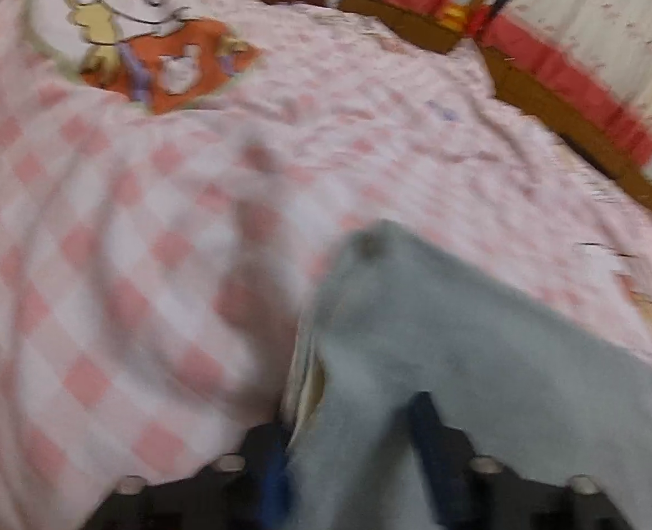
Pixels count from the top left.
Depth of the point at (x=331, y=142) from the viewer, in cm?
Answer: 25.6 cm
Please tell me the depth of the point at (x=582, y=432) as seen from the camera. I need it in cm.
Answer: 11.8 cm
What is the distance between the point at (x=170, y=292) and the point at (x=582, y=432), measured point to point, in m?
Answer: 0.201 m
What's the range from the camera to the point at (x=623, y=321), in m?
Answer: 0.246 m
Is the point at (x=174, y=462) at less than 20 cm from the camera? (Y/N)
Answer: Y
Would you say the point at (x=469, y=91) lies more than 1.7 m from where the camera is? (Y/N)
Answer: N
